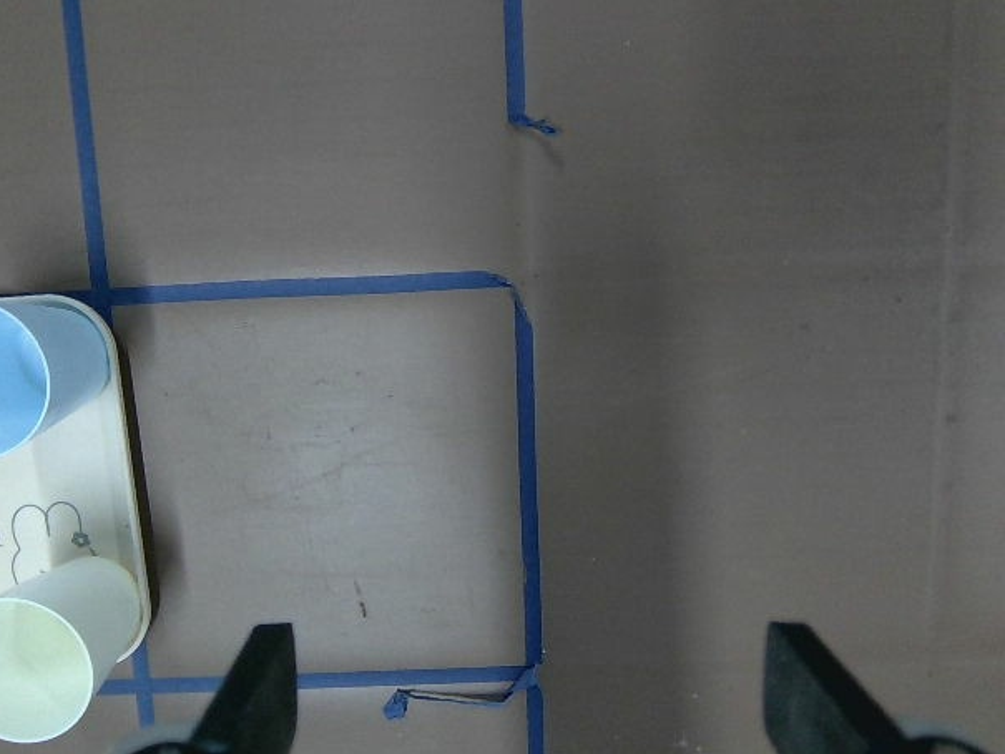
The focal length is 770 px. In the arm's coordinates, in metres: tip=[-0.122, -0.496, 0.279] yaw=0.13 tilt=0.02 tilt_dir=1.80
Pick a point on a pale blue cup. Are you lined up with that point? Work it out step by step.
Pale blue cup: at (25, 362)
Going straight down, the gripper lands at: (504, 416)
Gap right in the picture ≈ -0.276 m
Gap up in the picture ≈ 0.037 m
Picture right, in the arm's axes = (cos(yaw), sin(yaw)) = (cos(0.13), sin(0.13)) = (0.992, 0.130)
Picture up, in the arm's axes = (-sin(yaw), cos(yaw)) = (-0.130, 0.992)
Move = gap right × picture right + gap up × picture up = -0.276 × (0.992, 0.130) + 0.037 × (-0.130, 0.992) = (-0.279, 0.001) m
Target = tip + move = (-0.122, -0.496) + (-0.279, 0.001) = (-0.401, -0.495) m
Length of the move = √((-0.279)² + 0.001²) = 0.279 m
Lined up (within 0.02 m)? 0.279 ≥ 0.02, so no
